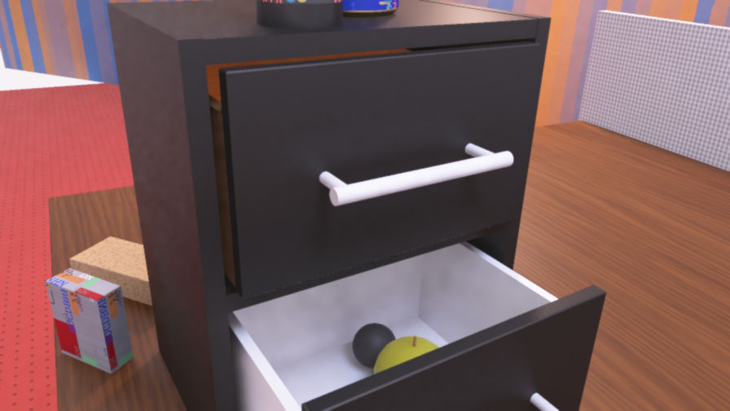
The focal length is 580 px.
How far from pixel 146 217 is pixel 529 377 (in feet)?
1.111

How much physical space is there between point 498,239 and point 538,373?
0.463 ft

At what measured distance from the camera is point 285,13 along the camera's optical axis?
35.1 centimetres

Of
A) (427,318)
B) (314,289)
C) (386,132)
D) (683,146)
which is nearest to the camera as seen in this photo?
(386,132)

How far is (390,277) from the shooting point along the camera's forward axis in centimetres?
59.2

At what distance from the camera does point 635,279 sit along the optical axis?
75.4 cm

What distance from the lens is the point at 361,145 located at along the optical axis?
1.244 feet

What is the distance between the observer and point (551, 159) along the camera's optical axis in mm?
1168

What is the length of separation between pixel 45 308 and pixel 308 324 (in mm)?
1590

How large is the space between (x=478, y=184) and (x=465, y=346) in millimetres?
140

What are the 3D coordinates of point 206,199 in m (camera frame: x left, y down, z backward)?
(0.095, -0.004, -0.347)

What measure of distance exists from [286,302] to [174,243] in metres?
0.144

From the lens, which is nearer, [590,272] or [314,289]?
[314,289]

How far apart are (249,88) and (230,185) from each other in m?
0.060

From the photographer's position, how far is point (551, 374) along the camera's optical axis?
429mm

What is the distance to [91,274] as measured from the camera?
0.694 meters

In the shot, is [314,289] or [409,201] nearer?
[409,201]

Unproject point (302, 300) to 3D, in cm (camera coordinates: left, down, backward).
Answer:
(5.8, 8.8, -54.1)

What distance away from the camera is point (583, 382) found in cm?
46.0

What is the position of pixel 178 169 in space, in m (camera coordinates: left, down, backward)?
(0.117, -0.023, -0.364)

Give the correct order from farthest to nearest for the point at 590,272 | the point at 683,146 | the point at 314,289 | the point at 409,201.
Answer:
the point at 683,146 → the point at 590,272 → the point at 314,289 → the point at 409,201

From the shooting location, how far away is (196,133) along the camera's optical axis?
12.96 inches

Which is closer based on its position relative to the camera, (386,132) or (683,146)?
(386,132)
